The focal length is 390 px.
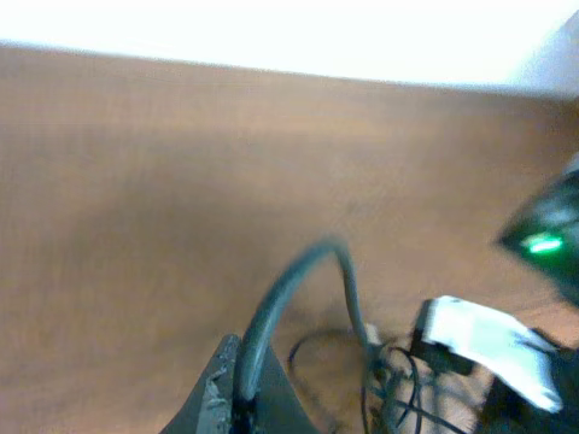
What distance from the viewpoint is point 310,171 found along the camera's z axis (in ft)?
1.51

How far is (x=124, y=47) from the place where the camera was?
46.9 centimetres

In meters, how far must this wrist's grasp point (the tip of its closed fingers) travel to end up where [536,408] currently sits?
0.21

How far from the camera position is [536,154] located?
680mm

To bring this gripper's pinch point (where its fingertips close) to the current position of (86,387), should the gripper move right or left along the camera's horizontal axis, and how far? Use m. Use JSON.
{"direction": "left", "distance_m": 0.128}

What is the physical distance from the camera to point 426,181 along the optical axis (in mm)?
530

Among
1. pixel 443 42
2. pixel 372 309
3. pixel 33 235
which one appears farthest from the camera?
pixel 443 42

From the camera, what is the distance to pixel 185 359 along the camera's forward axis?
11.40 inches

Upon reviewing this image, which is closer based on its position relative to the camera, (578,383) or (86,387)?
(578,383)

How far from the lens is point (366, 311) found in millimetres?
376

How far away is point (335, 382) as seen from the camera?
1.066 ft

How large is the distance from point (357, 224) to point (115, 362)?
0.28m

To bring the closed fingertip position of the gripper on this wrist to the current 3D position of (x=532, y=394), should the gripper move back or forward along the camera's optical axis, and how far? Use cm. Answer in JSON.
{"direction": "forward", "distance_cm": 13.6}

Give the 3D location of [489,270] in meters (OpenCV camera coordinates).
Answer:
(0.228, 0.062, 0.472)

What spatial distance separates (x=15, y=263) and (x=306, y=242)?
0.26m

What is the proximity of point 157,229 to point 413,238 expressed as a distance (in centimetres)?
28.2

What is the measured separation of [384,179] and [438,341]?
11.14 inches

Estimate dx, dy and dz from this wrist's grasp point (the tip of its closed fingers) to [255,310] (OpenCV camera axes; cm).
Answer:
(-2.0, 4.5, 23.7)

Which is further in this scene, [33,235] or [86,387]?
[33,235]

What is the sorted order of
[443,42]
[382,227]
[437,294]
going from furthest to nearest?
[443,42] → [382,227] → [437,294]

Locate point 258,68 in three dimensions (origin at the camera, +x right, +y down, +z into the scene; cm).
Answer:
(-4.4, -20.8, 54.4)

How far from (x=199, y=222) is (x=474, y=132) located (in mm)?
495

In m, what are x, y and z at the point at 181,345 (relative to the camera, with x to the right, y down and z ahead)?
(-0.083, 0.099, 0.294)

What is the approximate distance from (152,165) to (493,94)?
662 mm

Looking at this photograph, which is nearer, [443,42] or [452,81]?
[443,42]

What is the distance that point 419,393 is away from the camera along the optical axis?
0.35 metres

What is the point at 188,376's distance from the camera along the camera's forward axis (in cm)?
28.3
